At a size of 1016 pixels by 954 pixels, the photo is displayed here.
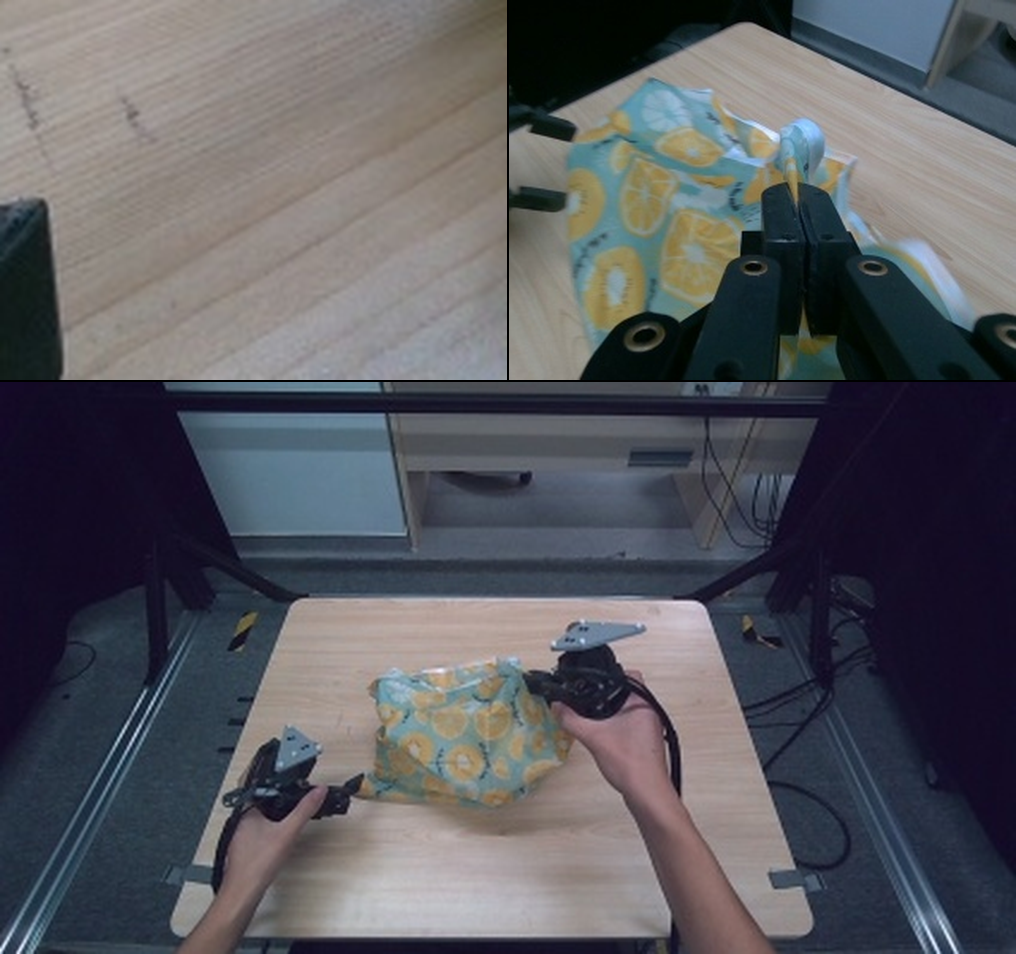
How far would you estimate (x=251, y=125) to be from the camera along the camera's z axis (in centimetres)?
18.3

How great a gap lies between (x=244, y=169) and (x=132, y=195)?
0.081ft

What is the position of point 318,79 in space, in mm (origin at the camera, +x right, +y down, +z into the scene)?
(15, -25, 186)

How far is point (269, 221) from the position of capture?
16.8 centimetres

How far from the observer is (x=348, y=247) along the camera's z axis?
0.161 metres

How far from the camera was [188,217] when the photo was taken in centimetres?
17.2

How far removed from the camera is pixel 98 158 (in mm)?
185

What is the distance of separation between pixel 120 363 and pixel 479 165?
82 mm

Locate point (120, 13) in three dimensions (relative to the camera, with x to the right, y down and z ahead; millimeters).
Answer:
(-33, -45, 209)

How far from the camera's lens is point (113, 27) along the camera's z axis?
20.7 centimetres

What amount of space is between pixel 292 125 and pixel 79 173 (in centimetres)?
4.9

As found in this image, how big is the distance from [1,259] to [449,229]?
100 mm

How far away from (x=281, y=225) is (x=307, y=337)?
0.025m

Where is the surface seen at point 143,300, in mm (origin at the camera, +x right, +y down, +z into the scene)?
(-22, 22, 163)

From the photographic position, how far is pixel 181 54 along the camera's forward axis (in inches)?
7.80

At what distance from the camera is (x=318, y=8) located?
19.8cm

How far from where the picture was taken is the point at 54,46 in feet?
0.677

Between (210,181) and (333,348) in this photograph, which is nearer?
(333,348)
